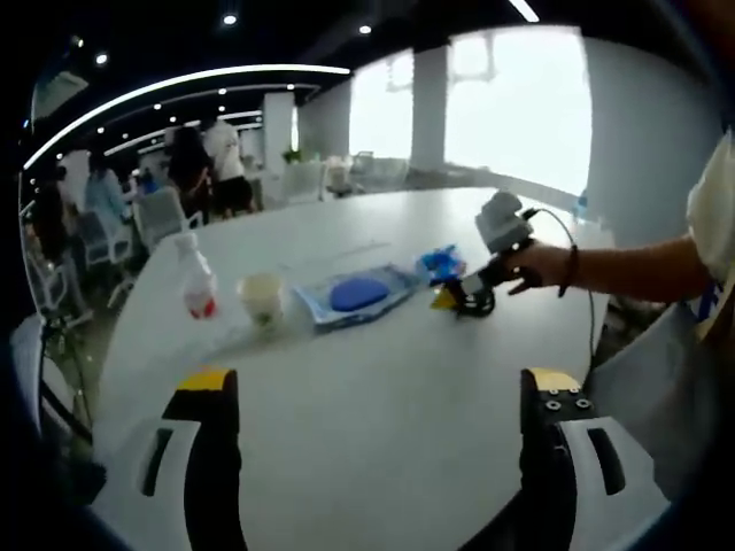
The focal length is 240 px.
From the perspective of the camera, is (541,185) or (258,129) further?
(258,129)

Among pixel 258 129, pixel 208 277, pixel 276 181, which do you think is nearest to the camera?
pixel 208 277

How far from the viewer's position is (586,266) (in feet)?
0.741

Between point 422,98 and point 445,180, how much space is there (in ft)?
4.461

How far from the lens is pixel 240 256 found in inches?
22.58

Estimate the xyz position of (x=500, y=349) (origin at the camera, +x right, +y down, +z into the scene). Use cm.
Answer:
(18.0, 11.7, 31.3)

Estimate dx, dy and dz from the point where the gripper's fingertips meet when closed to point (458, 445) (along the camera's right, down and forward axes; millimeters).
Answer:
(85, 129, 66)

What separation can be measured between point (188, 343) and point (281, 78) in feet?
18.051

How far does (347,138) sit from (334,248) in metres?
4.397

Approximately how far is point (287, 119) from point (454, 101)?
13.124 feet

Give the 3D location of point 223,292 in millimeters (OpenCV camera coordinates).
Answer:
(-312, 45, 423)

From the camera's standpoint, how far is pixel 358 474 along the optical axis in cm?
16.6

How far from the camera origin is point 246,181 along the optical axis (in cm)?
221.7

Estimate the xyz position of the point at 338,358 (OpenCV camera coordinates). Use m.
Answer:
(-0.051, 0.116, 0.302)

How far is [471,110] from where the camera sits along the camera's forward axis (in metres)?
2.141

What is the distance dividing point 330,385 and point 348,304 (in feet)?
0.491

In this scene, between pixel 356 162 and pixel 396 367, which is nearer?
pixel 396 367

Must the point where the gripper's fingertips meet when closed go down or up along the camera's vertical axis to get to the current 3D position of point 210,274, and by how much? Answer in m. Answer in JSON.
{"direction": "up", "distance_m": 0.044}

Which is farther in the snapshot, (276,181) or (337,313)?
(276,181)

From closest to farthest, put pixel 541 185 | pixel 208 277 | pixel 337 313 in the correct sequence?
pixel 208 277
pixel 337 313
pixel 541 185

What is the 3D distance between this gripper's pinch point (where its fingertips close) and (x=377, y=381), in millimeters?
169

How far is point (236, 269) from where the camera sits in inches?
20.09

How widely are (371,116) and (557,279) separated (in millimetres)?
4182

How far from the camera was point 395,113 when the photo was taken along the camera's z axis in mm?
3092

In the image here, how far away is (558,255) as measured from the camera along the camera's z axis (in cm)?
24.9

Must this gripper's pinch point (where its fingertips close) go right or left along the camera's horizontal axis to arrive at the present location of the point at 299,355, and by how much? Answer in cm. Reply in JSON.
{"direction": "left", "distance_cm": 10.3}

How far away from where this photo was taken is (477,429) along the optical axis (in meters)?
0.205
